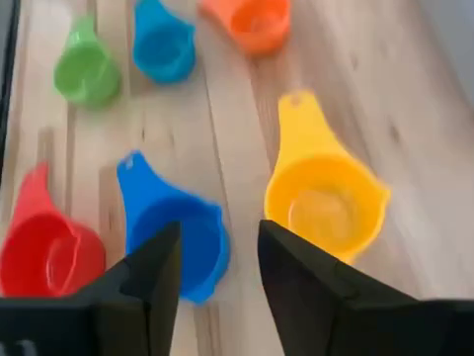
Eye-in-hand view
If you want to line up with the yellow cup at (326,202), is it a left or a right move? Right, no doubt.
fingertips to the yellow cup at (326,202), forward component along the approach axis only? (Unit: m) The yellow cup at (326,202): 0.136m.
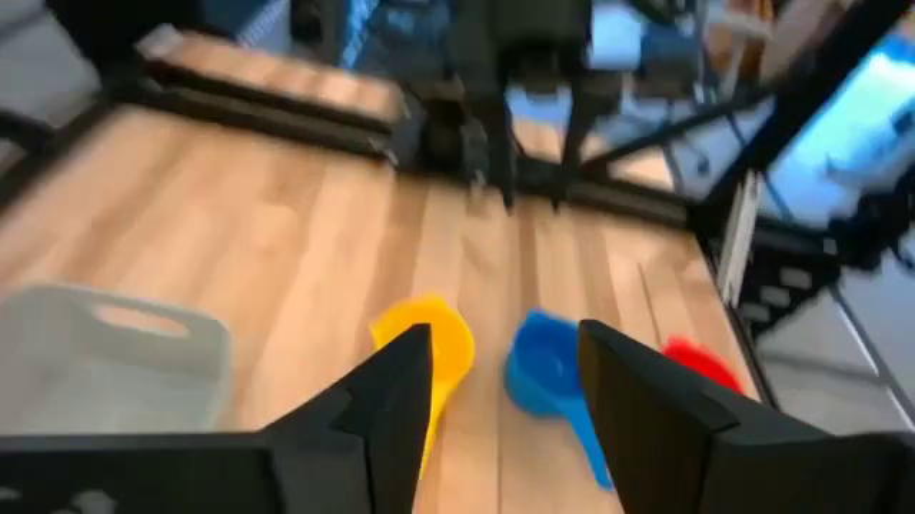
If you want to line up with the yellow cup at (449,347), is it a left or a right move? Left, no doubt.
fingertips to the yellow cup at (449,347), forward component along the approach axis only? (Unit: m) The yellow cup at (449,347): 0.233m.
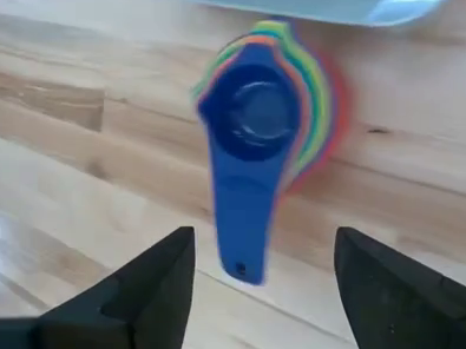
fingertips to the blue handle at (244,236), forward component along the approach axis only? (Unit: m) The blue handle at (244,236): 0.093m.
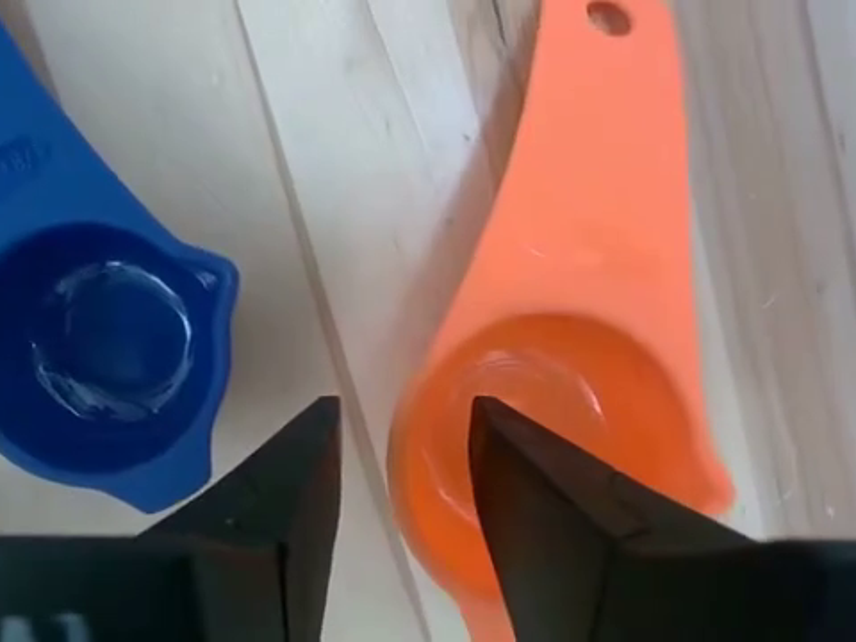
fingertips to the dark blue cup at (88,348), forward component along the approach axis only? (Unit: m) The dark blue cup at (88,348): 0.017m.
